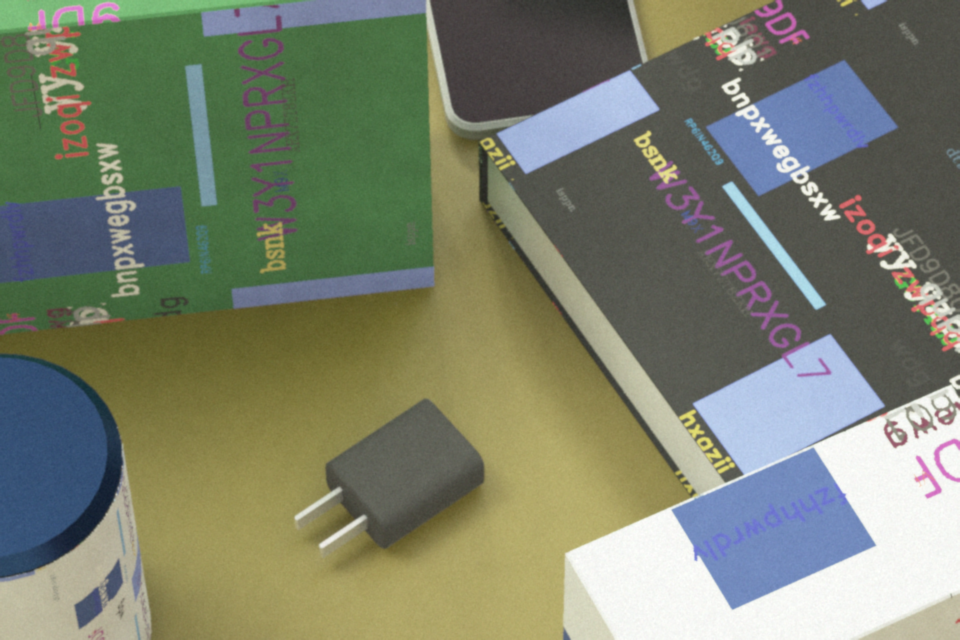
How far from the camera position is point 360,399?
119.3cm

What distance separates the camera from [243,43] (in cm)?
109.7

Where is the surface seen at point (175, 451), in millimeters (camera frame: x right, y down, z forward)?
(-96, 42, 1183)

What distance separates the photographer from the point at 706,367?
1.159 meters

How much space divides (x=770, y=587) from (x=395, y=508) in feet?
0.450

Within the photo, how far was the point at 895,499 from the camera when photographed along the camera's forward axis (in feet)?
3.561

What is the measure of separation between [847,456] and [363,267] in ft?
0.621

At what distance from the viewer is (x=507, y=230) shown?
1227 millimetres

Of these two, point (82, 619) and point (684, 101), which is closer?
point (82, 619)

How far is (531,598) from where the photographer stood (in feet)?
3.783

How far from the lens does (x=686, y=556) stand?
107.5cm

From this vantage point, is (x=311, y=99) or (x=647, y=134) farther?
(x=647, y=134)

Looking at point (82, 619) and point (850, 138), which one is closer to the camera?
point (82, 619)

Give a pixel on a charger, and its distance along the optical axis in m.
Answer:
[398,477], 1.157 m

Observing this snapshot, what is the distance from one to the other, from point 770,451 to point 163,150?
8.12 inches

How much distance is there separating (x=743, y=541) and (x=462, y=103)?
232 millimetres

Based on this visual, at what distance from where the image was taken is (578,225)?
1188mm

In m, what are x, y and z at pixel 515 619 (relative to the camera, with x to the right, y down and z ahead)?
(0.011, 0.092, 1.149)
